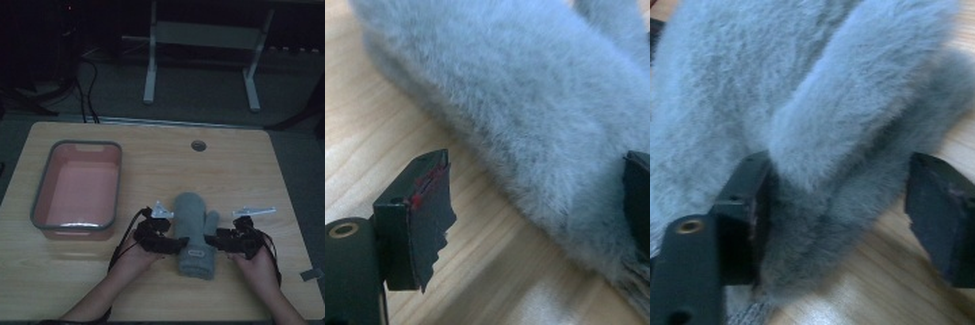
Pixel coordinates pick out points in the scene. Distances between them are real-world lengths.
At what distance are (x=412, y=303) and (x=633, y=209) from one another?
0.081m

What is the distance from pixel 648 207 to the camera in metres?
0.077

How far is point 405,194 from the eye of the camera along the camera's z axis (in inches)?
2.92

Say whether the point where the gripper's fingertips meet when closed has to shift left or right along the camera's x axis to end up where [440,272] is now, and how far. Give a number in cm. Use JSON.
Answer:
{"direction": "left", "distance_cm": 3.5}

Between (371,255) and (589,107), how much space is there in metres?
0.074

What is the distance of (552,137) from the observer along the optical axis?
9.3cm

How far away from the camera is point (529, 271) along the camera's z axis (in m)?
0.118

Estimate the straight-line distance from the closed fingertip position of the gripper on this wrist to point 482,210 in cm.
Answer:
2.8

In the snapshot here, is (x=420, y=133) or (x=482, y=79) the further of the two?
(x=420, y=133)

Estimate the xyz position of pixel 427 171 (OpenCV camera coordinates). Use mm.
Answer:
(-17, 3, 87)

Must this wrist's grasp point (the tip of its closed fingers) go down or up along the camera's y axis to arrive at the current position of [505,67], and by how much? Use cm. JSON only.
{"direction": "up", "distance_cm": 3.8}

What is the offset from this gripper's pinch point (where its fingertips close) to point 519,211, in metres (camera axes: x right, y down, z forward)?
(-0.004, 0.014, 0.017)

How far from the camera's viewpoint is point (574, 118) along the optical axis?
9.2 centimetres

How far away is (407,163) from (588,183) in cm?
7.7

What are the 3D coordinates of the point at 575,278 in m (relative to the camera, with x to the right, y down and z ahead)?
(0.037, 0.049, 0.120)

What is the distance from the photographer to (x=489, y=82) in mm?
94

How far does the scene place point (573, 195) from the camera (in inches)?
3.65

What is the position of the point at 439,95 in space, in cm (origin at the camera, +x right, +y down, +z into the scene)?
(-1.6, -2.3, 10.0)

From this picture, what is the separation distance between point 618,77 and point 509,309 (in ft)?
0.301

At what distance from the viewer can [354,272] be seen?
0.190 ft

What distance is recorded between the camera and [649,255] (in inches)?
3.05

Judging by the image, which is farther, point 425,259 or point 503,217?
point 503,217

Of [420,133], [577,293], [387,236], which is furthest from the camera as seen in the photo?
[420,133]

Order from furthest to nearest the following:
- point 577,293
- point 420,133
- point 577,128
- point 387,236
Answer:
point 420,133 > point 577,293 > point 577,128 > point 387,236

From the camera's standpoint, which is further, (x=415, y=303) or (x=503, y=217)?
(x=503, y=217)

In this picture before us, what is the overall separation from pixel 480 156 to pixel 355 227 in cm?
6.0

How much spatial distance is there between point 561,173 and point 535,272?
1.92 inches
